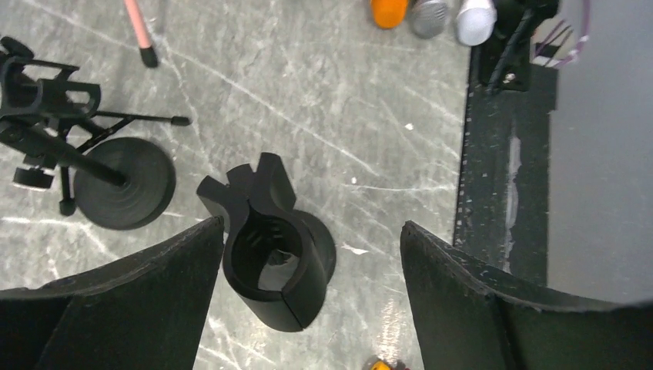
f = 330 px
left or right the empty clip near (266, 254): left
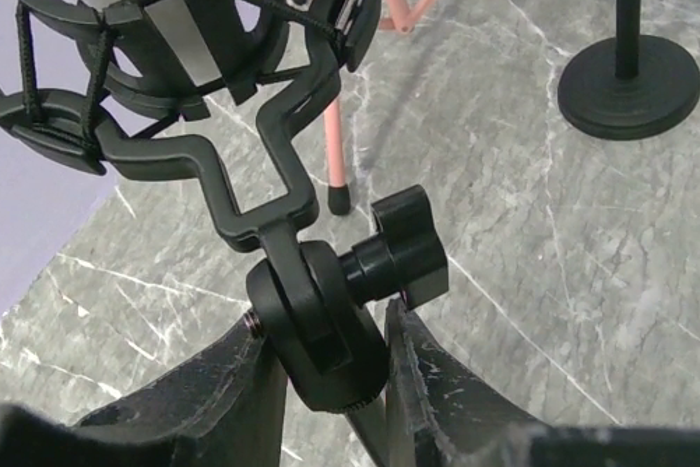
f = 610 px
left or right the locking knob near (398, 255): right
